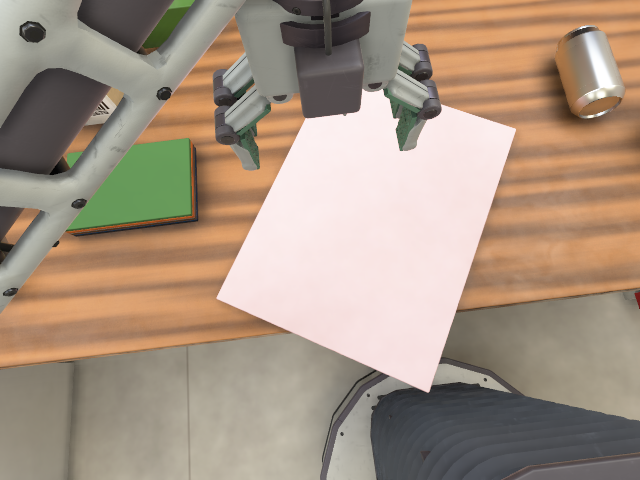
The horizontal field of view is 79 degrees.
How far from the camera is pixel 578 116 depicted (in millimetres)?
566

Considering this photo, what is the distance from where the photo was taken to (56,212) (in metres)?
0.155

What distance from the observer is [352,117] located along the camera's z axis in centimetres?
59.1

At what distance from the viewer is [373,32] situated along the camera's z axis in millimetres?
186

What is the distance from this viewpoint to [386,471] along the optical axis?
0.668m

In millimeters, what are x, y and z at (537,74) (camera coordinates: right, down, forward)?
(341, -259, 606)

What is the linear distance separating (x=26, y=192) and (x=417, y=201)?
1.569ft

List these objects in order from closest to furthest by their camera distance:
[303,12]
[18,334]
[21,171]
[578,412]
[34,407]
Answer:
[21,171]
[303,12]
[578,412]
[18,334]
[34,407]

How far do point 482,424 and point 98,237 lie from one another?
57.8 cm

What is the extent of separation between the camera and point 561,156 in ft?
1.855

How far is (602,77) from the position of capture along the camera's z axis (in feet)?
1.724

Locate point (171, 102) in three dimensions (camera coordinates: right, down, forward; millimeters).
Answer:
(-238, -220, 619)

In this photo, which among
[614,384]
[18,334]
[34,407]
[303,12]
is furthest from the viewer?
[614,384]

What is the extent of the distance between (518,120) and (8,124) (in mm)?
626

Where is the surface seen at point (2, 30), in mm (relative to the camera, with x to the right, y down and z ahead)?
(-80, -53, 97)

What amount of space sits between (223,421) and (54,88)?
1.261m

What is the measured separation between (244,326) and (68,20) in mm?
448

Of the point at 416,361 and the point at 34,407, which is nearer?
the point at 416,361

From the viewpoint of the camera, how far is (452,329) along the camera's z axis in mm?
1255

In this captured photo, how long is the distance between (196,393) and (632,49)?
133.9cm

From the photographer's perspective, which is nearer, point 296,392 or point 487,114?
point 487,114

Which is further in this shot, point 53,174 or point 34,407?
point 34,407

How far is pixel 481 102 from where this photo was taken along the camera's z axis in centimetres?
59.6
